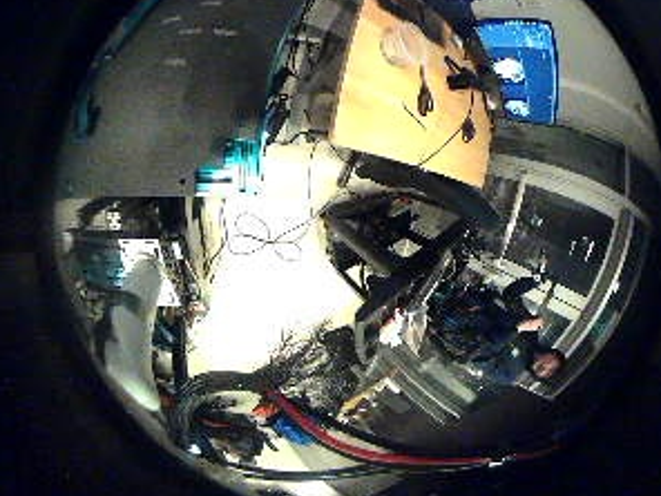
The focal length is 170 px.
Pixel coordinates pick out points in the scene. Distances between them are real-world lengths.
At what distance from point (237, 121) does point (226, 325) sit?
1.674m

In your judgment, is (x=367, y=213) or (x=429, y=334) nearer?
(x=429, y=334)

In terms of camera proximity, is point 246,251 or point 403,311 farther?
point 246,251

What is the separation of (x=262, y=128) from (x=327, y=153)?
0.962 metres

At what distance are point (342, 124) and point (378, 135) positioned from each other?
0.335 feet

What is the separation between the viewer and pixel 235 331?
144.4 cm

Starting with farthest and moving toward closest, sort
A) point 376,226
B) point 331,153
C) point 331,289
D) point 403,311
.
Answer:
point 331,289 → point 376,226 → point 331,153 → point 403,311

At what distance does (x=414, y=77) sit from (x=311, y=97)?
2.590 feet

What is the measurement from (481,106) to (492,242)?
3.951 feet

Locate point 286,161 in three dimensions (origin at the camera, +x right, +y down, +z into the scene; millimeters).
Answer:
(-297, -533, 976)

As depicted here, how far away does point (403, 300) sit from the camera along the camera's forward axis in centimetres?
58.0

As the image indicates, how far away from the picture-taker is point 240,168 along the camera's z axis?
0.247 m

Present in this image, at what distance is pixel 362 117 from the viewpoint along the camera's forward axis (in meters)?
0.286

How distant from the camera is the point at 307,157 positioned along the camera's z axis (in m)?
1.017

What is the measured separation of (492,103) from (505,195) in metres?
0.846

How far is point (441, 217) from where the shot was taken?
5.156 feet

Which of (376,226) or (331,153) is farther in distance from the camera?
(376,226)

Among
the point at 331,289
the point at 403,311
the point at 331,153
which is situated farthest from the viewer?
the point at 331,289

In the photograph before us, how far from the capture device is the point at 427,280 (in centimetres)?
56.5

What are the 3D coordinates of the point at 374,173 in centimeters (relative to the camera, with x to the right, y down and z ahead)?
(17.5, -30.4, 62.3)

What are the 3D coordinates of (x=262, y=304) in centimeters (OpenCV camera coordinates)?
(-59.9, 50.9, 144.3)

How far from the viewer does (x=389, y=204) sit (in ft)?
4.009

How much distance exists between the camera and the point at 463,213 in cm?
37.6
